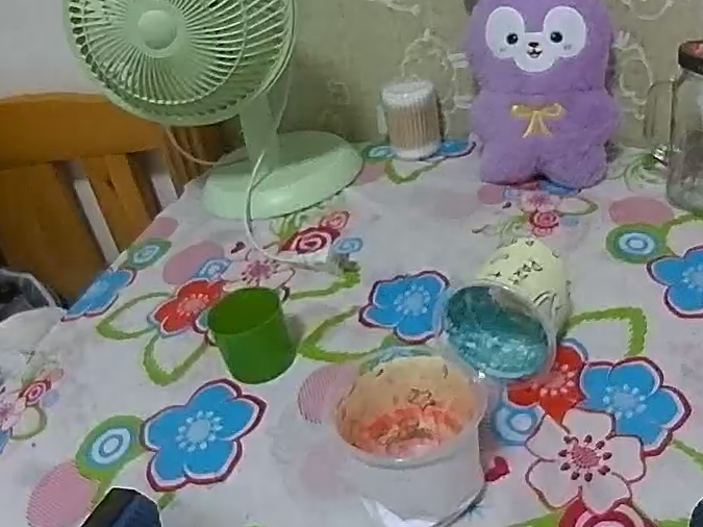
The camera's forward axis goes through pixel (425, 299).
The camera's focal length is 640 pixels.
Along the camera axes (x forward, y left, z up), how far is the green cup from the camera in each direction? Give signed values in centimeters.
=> (43.8, 12.4, -0.6)
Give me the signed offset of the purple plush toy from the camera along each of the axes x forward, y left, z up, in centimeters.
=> (52.5, -10.4, 25.0)
